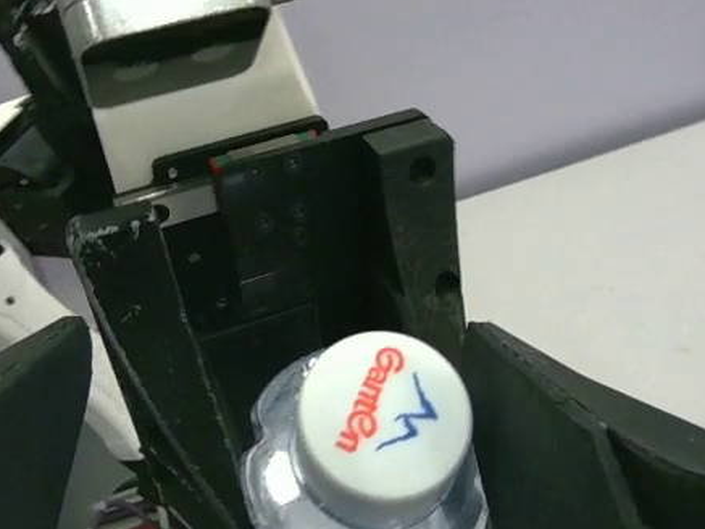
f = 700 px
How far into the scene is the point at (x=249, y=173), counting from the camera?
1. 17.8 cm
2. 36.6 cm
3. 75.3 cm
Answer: 1
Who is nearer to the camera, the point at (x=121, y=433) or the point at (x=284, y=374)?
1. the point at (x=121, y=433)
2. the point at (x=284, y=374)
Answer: 2
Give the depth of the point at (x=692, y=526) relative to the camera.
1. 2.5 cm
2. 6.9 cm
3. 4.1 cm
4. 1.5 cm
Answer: 2
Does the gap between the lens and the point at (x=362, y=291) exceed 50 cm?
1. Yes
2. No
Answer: 2
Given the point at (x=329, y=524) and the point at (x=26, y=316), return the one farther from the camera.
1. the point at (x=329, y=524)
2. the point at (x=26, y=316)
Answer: 2
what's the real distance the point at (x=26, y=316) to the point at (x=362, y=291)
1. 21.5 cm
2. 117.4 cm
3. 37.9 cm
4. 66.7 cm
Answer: 3
